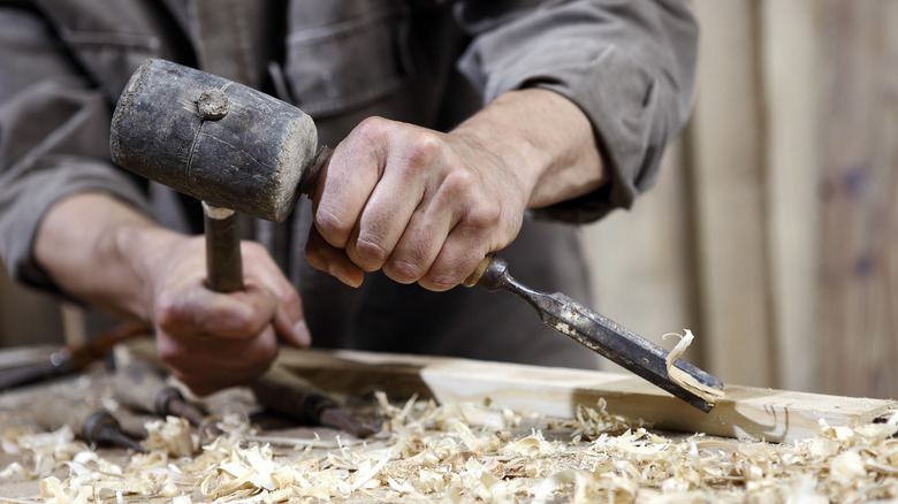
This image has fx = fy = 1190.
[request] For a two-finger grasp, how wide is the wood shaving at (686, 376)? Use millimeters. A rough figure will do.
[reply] 8 millimetres
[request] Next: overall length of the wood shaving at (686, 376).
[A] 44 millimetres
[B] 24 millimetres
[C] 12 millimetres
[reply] [A] 44 millimetres
